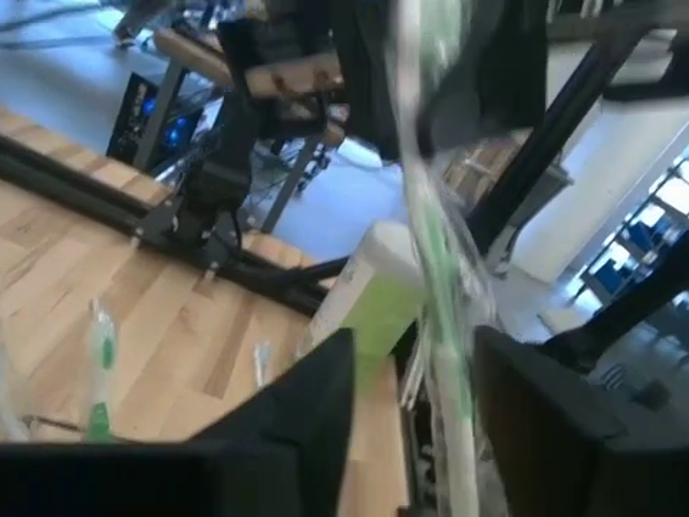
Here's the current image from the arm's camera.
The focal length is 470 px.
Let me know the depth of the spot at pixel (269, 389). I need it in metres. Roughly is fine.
0.07
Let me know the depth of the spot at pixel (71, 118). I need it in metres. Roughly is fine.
2.79
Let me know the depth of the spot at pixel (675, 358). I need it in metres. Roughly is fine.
2.95
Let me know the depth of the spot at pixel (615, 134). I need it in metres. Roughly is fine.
3.75
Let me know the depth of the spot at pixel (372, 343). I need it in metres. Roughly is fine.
0.56
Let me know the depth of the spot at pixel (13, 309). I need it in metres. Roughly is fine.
0.48
